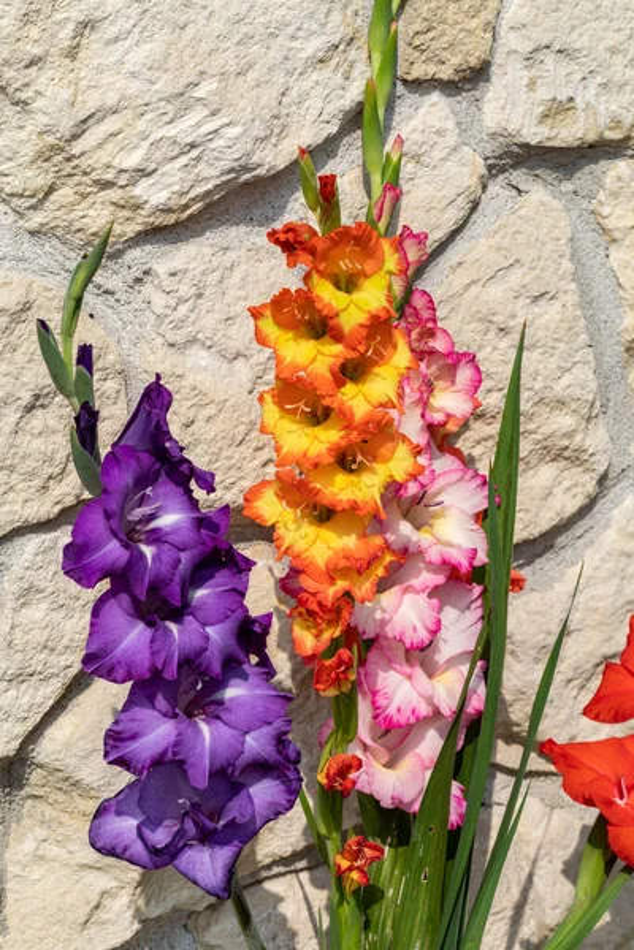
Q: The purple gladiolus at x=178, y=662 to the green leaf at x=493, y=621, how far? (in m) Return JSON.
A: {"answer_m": 0.26}
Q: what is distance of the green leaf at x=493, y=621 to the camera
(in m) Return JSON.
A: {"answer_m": 1.51}
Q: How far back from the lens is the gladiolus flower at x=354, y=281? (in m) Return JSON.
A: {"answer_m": 1.47}
